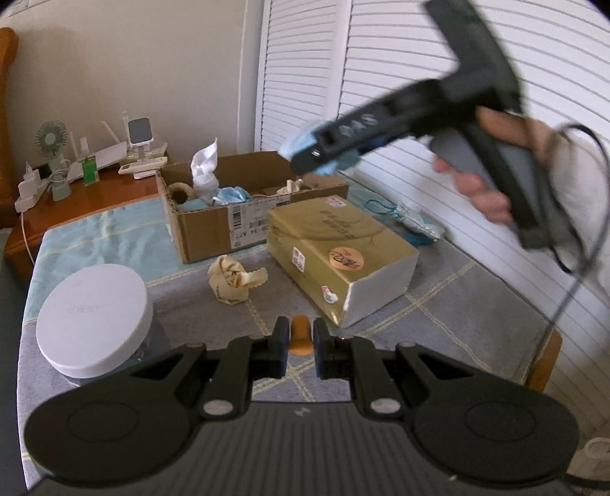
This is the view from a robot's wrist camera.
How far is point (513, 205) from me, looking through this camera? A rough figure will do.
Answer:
~14 cm
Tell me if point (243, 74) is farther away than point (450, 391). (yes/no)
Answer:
yes
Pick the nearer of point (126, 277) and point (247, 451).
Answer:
point (247, 451)
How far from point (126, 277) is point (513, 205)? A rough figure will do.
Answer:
~27 cm
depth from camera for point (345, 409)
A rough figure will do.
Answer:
~6 cm
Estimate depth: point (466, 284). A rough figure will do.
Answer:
~31 cm
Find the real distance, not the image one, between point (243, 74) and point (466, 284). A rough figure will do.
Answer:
~95 cm
